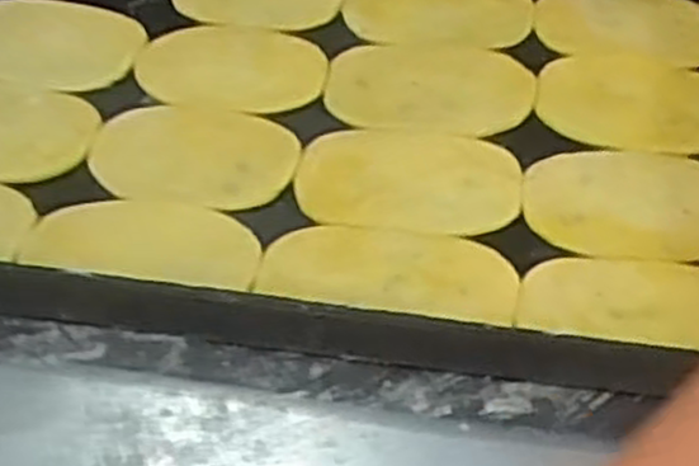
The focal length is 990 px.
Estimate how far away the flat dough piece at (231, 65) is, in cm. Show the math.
Endpoints: (136, 57), (325, 80)
True size: about 13.4 cm
Size in pixels = sqrt((325 - 136)^2 + (80 - 57)^2) = 190 px
Depth = focal length * true size / size in pixels = 990 * 13.4 / 190 = 69.8 cm
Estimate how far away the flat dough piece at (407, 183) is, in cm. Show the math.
Endpoints: (296, 170), (521, 193)
True size: about 14.5 cm
Size in pixels = sqrt((521 - 296)^2 + (193 - 170)^2) = 226 px
Depth = focal length * true size / size in pixels = 990 * 14.5 / 226 = 63.5 cm
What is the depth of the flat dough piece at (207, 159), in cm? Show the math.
Endpoints: (92, 144), (295, 170)
True size: about 13.0 cm
Size in pixels = sqrt((295 - 92)^2 + (170 - 144)^2) = 205 px
Depth = focal length * true size / size in pixels = 990 * 13.0 / 205 = 62.8 cm
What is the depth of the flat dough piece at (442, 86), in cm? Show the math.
Endpoints: (326, 80), (535, 97)
True size: about 14.7 cm
Size in pixels = sqrt((535 - 326)^2 + (97 - 80)^2) = 210 px
Depth = focal length * true size / size in pixels = 990 * 14.7 / 210 = 69.3 cm
